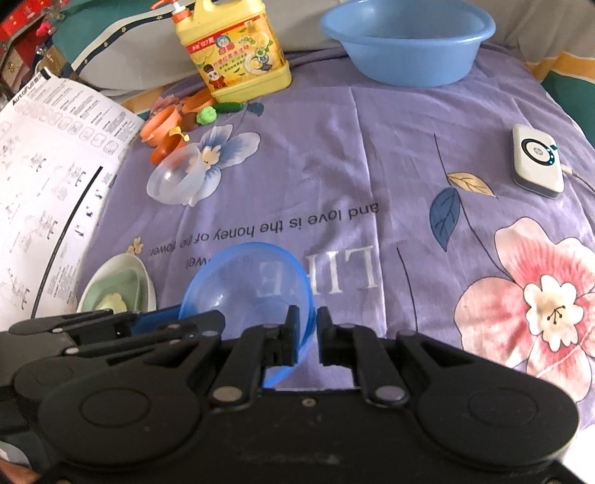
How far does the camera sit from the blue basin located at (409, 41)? 23.8 centimetres
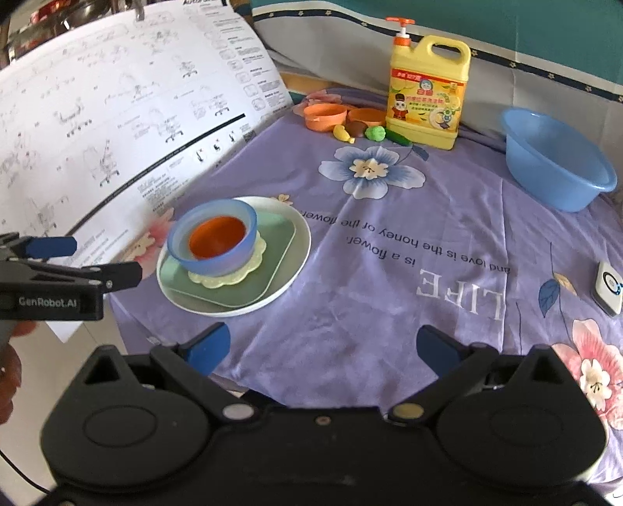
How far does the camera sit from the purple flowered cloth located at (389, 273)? 31.1 centimetres
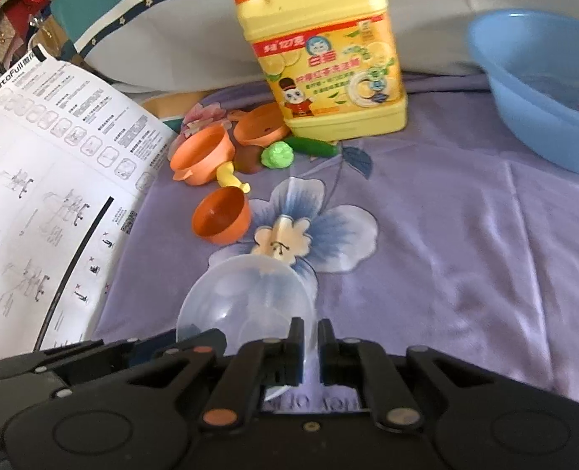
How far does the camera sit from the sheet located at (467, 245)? 23.0 centimetres
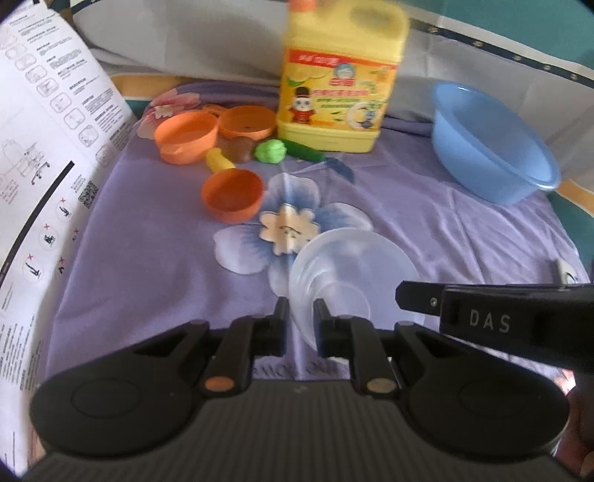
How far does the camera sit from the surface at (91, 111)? 33.7 centimetres
